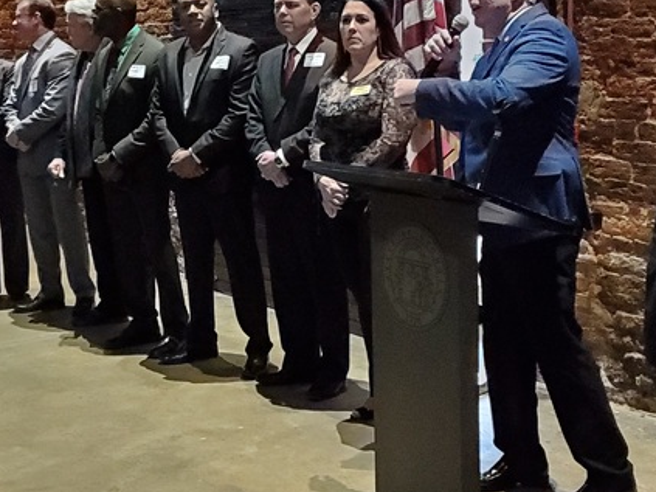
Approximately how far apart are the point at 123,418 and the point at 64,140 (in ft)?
5.81

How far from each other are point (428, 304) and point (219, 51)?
239 cm

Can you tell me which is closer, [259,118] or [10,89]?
[259,118]

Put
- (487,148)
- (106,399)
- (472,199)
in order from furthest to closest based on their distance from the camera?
(106,399) → (487,148) → (472,199)

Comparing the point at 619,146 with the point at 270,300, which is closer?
the point at 619,146

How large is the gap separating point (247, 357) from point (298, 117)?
1196 millimetres

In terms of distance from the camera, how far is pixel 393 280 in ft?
9.19

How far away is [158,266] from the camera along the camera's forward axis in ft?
17.4

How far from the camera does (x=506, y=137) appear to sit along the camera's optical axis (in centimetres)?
324

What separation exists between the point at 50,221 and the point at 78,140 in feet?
2.28

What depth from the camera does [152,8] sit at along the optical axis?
716cm

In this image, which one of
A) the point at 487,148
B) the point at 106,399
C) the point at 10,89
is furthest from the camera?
the point at 10,89

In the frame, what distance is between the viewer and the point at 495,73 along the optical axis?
10.8 feet

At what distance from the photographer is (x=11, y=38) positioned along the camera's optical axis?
876cm

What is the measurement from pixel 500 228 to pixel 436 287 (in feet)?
2.18

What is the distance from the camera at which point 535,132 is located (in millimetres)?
3228

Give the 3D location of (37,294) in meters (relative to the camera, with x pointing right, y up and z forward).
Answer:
(-1.57, -0.26, 6.54)

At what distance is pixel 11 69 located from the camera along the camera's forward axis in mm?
6057

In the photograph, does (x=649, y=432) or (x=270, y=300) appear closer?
(x=649, y=432)

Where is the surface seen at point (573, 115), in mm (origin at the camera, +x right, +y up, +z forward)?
(660, 353, 3328)

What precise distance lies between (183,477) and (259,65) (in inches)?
63.6

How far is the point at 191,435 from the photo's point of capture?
4.26m

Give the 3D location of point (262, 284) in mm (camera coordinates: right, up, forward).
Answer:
(-264, -156, 4916)
